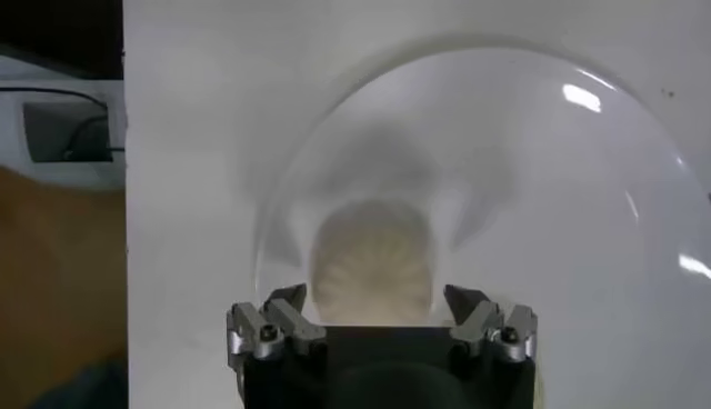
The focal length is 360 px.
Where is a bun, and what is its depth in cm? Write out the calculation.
Location: (372, 260)
Endpoints: (311, 262), (432, 262)
Apparent span = 432 - 311 = 121 px
Real span ≈ 8.7 cm
Depth = focal length * real span / apparent span = 360 * 8.7 / 121 = 25.9 cm
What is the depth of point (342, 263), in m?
0.258
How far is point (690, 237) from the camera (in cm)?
26.2
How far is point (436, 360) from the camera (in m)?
0.141
